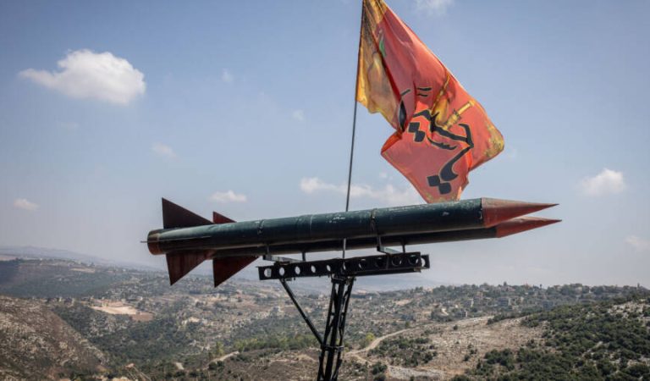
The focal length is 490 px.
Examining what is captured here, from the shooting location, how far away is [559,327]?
48781mm

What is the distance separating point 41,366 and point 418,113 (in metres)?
59.4

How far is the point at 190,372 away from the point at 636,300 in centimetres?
4844

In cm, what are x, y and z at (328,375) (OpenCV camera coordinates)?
(9, 457, 1204)

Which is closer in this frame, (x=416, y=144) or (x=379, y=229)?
(x=379, y=229)

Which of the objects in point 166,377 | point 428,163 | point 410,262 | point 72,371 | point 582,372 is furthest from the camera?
point 72,371

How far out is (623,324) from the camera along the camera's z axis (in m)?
44.6

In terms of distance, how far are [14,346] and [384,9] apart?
61415 millimetres

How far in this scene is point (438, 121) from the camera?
13953mm

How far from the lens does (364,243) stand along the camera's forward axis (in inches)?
497

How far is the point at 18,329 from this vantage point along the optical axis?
202 feet

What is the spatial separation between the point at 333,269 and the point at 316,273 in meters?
0.62

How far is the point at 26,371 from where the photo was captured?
169 ft

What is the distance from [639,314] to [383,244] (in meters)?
46.0

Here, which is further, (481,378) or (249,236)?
(481,378)

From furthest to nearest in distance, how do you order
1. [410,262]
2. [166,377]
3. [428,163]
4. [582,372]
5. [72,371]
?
[72,371], [166,377], [582,372], [428,163], [410,262]

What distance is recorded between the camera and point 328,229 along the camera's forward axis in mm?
12195

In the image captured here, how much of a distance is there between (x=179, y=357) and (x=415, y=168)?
72482 millimetres

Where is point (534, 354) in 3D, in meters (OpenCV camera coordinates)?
(18.27, 14.29, 42.50)

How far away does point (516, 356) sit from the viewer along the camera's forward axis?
43188mm

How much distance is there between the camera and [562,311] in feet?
181

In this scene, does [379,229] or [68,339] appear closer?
[379,229]

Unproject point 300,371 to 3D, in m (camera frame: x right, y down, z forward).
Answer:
(-2.38, 17.25, 46.50)
